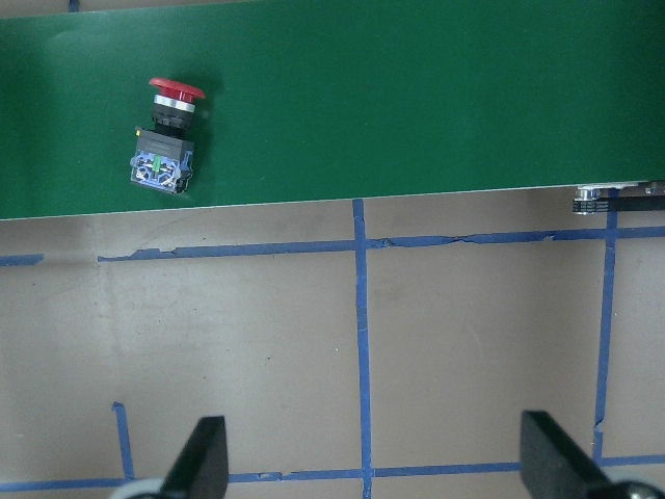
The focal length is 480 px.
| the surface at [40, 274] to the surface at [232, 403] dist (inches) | 8.7 |
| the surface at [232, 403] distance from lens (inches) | 19.0 |
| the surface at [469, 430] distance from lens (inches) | 19.2 |
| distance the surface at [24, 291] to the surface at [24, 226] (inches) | 2.5 |
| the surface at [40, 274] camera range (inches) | 18.1 |
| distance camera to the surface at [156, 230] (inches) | 17.8 |
